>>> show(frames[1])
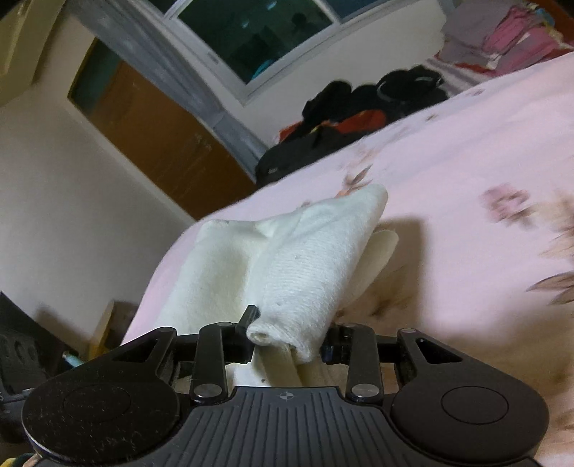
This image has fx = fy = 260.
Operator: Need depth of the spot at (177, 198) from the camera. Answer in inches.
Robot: 95.2 in.
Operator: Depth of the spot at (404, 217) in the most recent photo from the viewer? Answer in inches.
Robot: 10.3 in.
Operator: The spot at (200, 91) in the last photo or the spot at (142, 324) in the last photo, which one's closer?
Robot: The spot at (142, 324) in the last photo.
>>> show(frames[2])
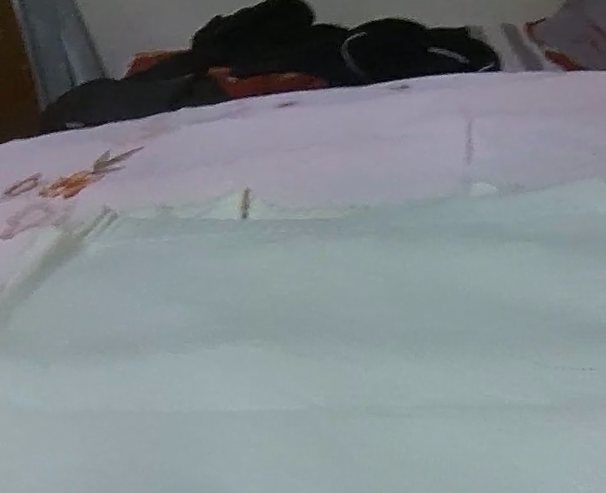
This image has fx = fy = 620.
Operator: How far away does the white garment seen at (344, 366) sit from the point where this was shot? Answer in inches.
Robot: 10.6 in.
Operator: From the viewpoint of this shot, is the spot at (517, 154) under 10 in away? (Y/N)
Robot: N.
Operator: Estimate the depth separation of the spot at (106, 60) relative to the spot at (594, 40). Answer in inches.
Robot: 27.4 in.
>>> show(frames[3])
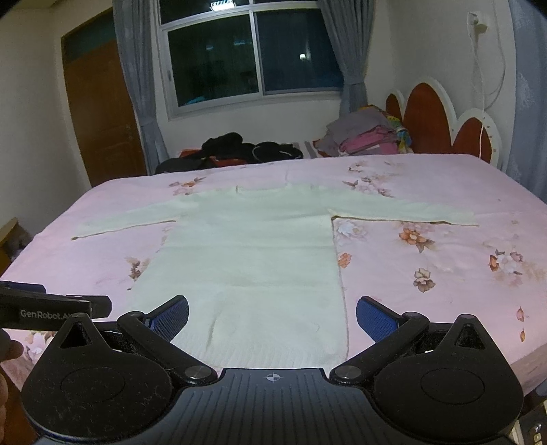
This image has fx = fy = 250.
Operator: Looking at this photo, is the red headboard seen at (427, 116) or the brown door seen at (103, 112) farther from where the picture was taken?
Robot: The brown door.
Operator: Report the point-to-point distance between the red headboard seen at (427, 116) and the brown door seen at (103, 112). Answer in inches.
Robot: 113.8 in.
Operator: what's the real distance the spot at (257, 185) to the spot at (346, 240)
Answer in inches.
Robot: 14.3 in.
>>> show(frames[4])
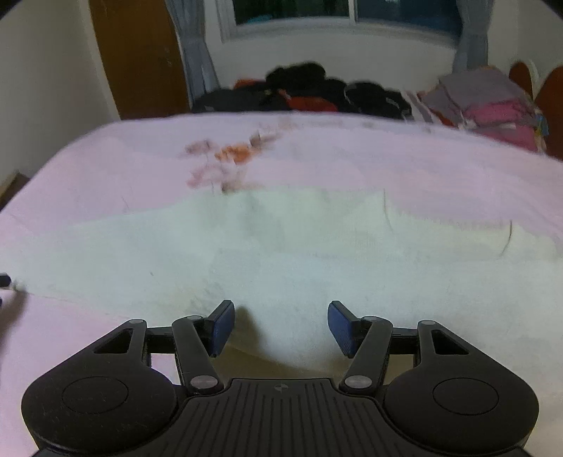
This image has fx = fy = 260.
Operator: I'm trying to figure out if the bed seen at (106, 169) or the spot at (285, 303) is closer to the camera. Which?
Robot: The spot at (285, 303).
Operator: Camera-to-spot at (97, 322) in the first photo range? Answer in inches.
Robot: 61.7 in.
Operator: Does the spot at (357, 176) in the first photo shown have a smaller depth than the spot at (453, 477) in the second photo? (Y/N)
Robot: N.
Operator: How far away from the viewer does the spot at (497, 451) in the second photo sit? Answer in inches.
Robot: 8.5 in.
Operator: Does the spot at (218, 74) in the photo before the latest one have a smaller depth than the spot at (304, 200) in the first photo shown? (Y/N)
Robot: N.
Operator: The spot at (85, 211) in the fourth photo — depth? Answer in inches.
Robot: 11.0 in.
